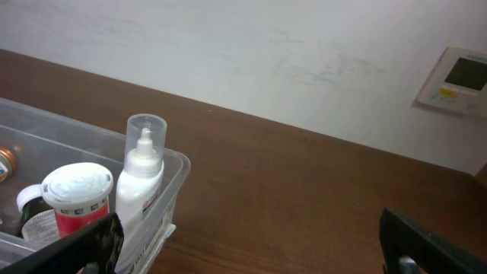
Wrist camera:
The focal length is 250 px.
> Would you say the translucent white bottle at (141,175) is left or right of the gripper?
Options: left | right
left
> 2 inches forward along the gripper axis — would that still leave it short of the translucent white bottle at (141,175)?
Options: Yes | No
Yes
